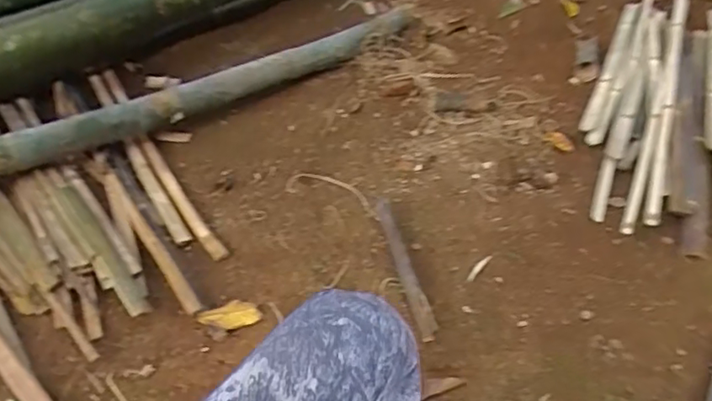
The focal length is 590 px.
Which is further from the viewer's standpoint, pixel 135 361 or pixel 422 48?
pixel 422 48

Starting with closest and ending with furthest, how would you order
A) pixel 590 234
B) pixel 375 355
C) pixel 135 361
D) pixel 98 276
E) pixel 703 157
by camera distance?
pixel 375 355
pixel 135 361
pixel 98 276
pixel 590 234
pixel 703 157

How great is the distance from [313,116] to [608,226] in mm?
757

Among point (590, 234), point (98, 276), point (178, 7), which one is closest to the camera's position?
point (98, 276)

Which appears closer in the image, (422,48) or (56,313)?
(56,313)

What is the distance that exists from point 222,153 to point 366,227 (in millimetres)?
492

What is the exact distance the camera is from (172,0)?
170.0 cm

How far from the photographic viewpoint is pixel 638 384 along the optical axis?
918mm

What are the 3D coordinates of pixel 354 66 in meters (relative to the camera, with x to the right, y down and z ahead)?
(-0.004, -0.384, 1.677)

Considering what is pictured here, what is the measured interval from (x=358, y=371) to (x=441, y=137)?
1069 millimetres

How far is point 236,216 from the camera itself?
46.87 inches

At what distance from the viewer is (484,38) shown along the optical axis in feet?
5.87

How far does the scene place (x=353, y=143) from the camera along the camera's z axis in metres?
1.39

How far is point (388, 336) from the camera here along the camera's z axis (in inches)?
17.77

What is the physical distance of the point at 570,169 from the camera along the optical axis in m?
1.32

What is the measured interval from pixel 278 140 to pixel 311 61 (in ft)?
0.90

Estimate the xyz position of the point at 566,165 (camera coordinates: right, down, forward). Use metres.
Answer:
(0.482, -0.080, 1.343)

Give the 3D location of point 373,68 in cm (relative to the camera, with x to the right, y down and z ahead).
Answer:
(5.0, -38.4, 171.1)

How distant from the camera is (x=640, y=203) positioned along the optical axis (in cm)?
120.8

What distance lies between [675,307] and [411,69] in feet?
3.19

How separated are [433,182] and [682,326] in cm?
55.3

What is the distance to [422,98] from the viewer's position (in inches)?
61.53
